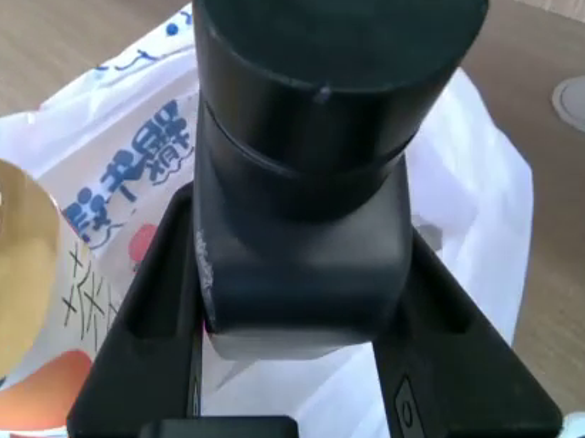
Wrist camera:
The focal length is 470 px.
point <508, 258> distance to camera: 200 mm.
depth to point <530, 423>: 71 mm.
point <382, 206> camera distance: 77 mm.
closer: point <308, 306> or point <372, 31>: Point <372, 31>.
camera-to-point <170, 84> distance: 230 mm.
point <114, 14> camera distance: 420 mm.
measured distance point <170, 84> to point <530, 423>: 209 mm.
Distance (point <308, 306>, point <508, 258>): 150 mm.
